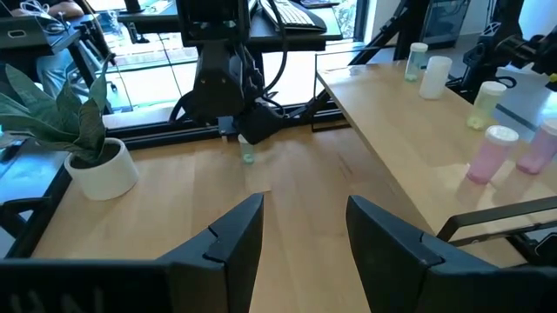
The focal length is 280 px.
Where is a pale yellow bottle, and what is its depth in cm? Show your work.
Pixel: (492, 89)
Opposite edges: (474, 129), (496, 82)
Apparent span = sqrt((496 - 474)**2 + (129 - 82)**2) = 52 px
True span ~ 6.5 cm
Distance = focal length * true span / apparent span = 280 * 6.5 / 52 = 35.0 cm
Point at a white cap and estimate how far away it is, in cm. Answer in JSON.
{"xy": [501, 135], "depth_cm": 27.6}
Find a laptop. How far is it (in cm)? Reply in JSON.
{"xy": [22, 34], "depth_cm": 145.1}
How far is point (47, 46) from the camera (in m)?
1.509
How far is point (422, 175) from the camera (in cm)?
32.5
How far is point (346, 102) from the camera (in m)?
0.459
